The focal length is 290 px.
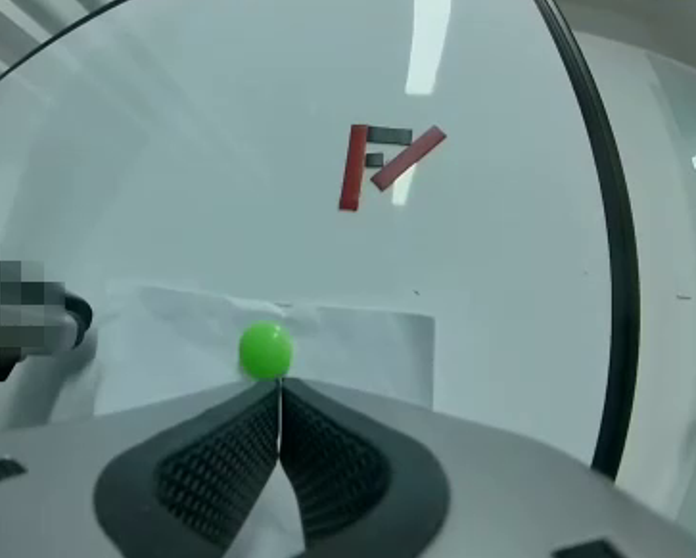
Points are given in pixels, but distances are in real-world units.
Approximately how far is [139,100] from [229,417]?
0.281 m

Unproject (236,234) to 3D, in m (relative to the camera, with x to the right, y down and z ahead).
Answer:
(-0.067, -0.026, 0.164)

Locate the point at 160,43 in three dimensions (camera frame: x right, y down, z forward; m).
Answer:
(-0.188, -0.248, 0.198)

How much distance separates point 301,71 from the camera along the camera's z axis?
0.176 metres

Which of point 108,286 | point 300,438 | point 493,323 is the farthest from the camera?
point 108,286

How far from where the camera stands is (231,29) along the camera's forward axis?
190 mm

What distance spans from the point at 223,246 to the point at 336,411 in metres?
0.120

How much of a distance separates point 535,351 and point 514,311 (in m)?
0.024

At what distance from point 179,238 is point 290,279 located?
8.3cm

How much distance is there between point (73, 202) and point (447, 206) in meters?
0.304

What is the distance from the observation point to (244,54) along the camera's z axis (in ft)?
0.602

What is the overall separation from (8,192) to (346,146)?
1.409 ft

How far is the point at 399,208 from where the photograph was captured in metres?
0.158

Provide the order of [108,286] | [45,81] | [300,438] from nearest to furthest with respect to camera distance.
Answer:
[300,438] < [108,286] < [45,81]

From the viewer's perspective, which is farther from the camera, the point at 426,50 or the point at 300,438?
the point at 426,50

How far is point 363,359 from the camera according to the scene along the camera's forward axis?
5.90 inches

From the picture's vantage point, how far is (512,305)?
0.148m

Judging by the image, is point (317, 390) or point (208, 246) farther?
point (208, 246)

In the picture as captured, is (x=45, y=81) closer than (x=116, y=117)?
No

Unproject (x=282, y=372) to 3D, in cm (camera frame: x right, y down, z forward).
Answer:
(-3.2, 5.0, 14.8)

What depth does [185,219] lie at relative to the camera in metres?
0.168

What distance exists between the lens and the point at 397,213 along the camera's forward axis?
15.8 centimetres

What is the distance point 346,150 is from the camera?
16.5cm
